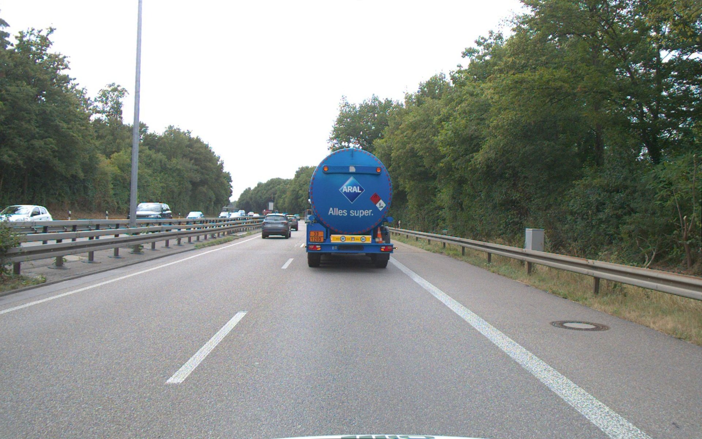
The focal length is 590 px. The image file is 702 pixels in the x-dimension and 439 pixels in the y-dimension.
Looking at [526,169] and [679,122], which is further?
[526,169]

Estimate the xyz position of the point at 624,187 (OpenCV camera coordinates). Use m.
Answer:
(8.47, -0.84, 18.65)

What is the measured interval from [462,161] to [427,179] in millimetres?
20852

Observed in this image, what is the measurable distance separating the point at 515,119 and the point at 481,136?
3.28 meters

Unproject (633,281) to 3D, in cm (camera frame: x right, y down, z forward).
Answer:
(489, 110, 1041)

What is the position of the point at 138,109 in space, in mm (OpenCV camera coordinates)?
(-8350, -3857, 22570)

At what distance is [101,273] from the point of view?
50.1 feet

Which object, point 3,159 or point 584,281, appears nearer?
point 584,281

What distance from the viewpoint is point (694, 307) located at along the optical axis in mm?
9584

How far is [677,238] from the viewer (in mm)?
14871

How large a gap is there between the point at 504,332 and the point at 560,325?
1.27 m

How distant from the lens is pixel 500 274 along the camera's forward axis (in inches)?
651

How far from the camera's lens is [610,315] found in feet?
31.9

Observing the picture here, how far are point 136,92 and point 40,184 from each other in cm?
3144

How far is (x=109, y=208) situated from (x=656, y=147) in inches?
2360

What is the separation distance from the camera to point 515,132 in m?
24.4

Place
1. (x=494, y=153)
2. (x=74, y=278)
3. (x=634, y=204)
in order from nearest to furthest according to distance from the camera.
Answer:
(x=74, y=278), (x=634, y=204), (x=494, y=153)

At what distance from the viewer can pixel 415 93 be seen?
52781mm

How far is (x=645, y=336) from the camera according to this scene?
26.3 ft

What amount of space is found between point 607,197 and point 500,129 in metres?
7.96

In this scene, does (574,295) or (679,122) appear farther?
(679,122)

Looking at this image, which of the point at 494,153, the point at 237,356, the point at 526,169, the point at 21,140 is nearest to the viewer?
the point at 237,356

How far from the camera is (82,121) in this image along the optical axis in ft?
157
